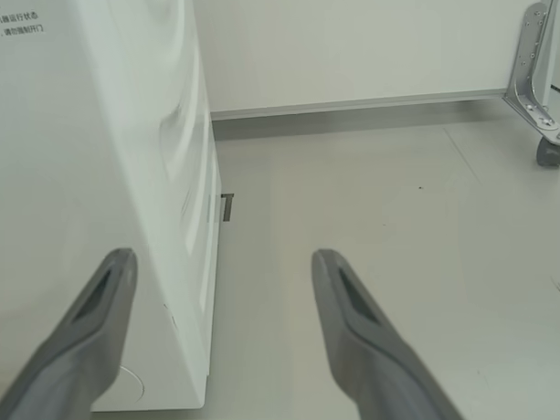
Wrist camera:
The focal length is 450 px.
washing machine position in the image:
<79, 122>
